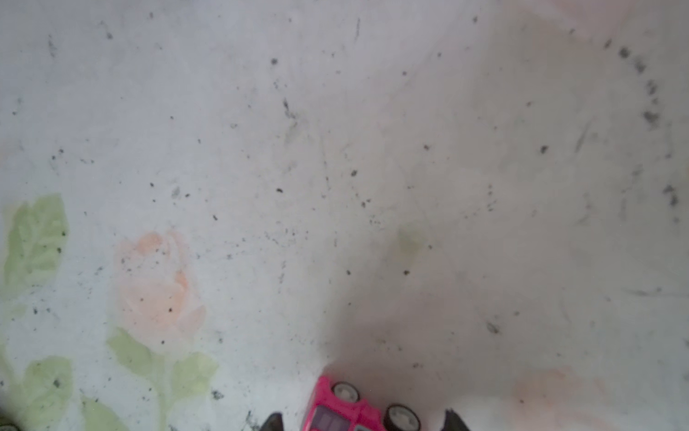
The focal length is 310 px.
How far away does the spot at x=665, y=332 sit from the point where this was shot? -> I'd say 0.09 m.
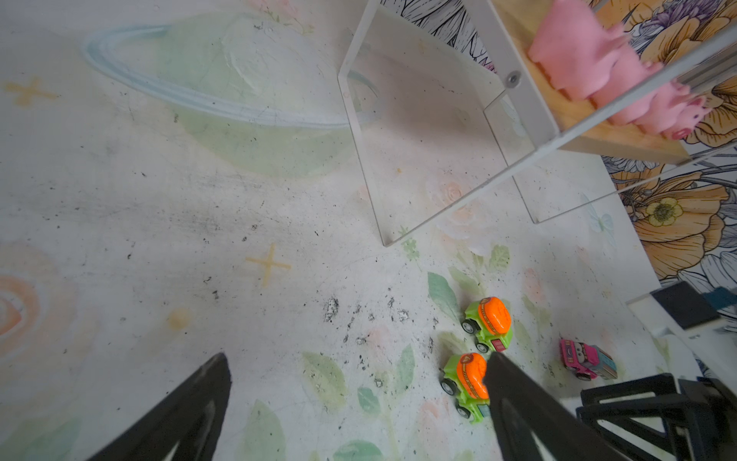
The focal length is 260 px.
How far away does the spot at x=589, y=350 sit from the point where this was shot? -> I'd say 0.30 m.
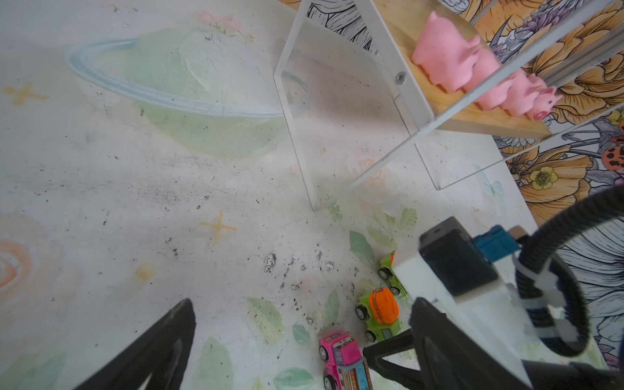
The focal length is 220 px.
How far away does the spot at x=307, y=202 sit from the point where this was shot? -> I'd say 0.27 m.
